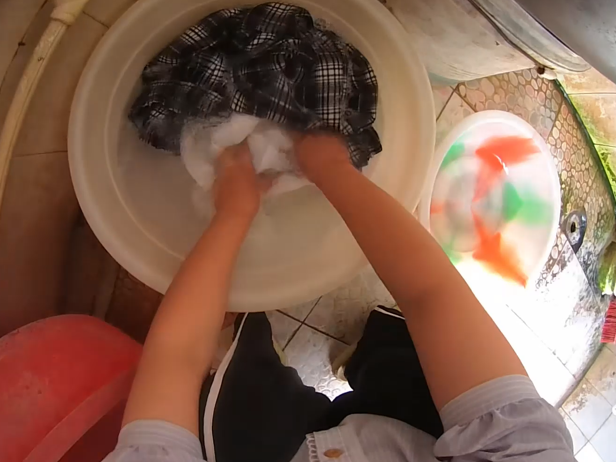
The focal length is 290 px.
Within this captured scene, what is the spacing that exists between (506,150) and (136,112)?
70.7 centimetres

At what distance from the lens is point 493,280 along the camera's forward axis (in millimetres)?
592

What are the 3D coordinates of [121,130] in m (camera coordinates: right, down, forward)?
(-0.277, -0.161, 0.350)

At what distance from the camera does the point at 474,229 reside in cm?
58.7

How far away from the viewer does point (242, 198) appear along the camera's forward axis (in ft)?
1.30

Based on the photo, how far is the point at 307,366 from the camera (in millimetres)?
636

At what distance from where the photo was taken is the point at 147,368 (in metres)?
0.20

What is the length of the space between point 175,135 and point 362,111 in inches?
10.78

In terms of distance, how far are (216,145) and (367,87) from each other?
0.762 feet

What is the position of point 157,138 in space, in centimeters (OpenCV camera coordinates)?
(-22.2, -14.3, 37.3)

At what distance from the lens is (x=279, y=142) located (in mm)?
426

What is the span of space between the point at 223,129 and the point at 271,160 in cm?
8.8

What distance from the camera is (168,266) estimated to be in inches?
14.62

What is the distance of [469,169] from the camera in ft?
1.82

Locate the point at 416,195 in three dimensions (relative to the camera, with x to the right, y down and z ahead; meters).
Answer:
(0.139, -0.047, 0.351)

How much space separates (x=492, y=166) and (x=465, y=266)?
24.3 centimetres

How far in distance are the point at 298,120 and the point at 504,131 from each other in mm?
420

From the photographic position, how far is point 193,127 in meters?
0.38
